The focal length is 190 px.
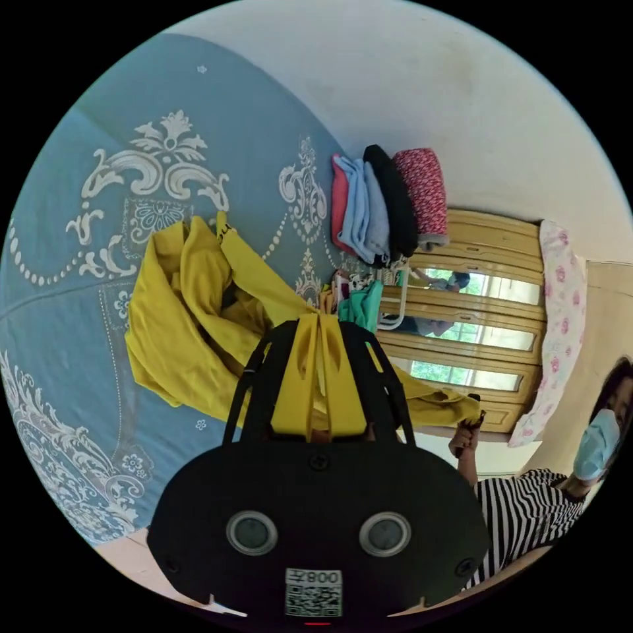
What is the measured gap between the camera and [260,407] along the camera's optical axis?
67 mm

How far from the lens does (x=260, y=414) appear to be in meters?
0.065

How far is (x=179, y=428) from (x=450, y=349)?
1680 millimetres

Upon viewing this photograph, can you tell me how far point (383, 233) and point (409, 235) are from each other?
8.5cm

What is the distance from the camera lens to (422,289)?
128.3 cm

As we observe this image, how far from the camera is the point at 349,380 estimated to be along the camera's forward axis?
78 mm

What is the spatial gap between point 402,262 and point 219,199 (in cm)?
82.6

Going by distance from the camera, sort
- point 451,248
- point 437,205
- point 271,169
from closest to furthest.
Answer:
point 271,169 → point 437,205 → point 451,248

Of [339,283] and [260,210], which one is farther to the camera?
[339,283]

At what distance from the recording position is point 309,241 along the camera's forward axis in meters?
0.509

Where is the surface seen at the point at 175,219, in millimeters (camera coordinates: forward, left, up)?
(196, 209, 150)

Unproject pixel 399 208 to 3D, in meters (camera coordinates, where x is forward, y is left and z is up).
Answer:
(0.501, -0.261, 0.370)

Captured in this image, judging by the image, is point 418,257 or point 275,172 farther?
point 418,257

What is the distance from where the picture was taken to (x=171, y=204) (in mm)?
182

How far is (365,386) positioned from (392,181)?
0.678 meters

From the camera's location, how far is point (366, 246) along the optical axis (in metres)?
0.619

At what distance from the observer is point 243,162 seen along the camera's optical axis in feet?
0.864

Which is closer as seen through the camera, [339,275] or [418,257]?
[339,275]

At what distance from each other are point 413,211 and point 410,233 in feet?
0.269

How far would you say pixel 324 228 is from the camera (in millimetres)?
578

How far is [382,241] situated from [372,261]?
0.636 ft

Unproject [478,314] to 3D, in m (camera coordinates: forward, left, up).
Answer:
(1.121, -1.232, 0.059)

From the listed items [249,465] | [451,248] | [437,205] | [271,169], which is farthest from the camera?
[451,248]
